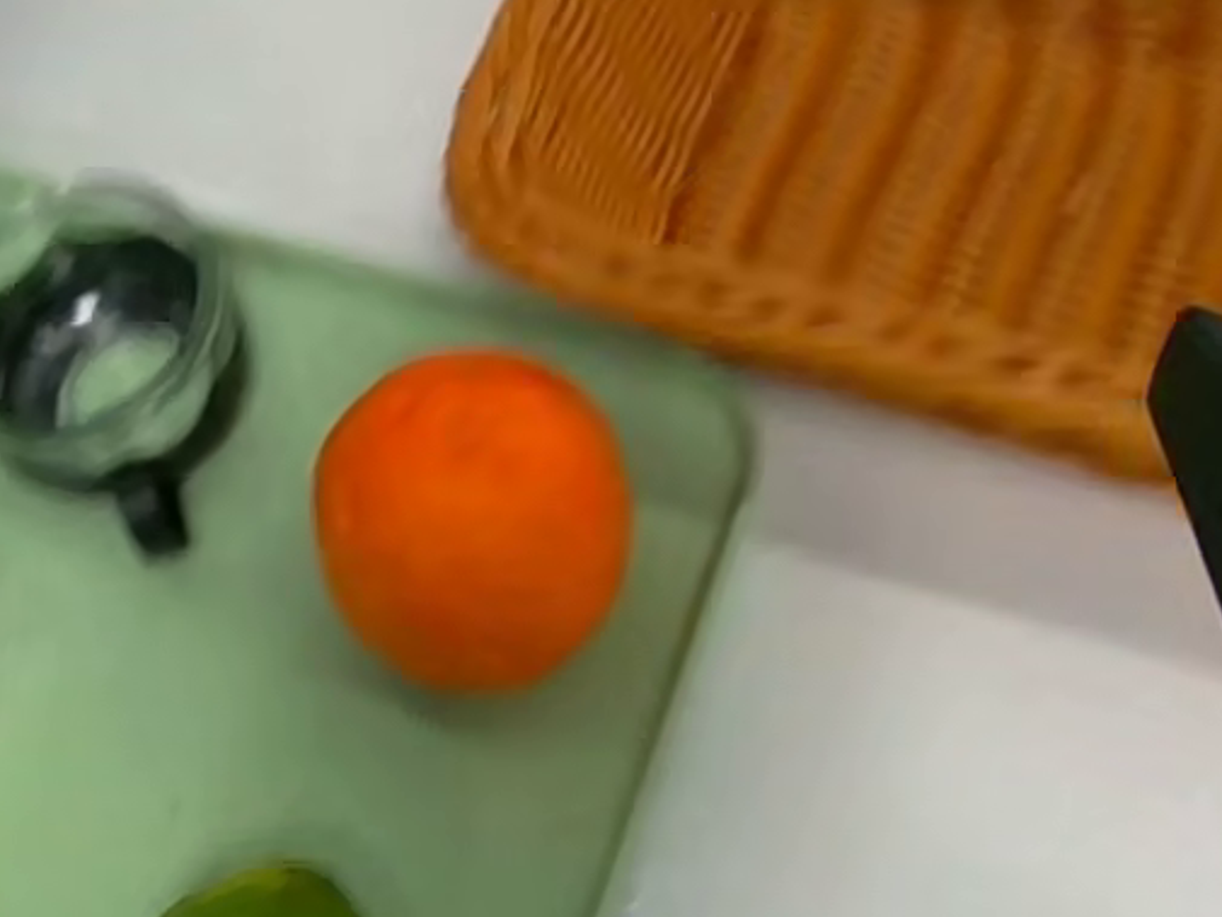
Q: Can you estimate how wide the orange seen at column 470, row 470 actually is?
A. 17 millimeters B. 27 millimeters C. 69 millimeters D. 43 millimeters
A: C
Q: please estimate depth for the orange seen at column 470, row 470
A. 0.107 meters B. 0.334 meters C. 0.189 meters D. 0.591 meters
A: B
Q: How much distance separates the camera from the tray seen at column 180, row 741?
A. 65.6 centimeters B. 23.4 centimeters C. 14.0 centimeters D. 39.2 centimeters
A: D
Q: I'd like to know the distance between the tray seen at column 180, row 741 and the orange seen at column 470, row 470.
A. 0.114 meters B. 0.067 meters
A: A
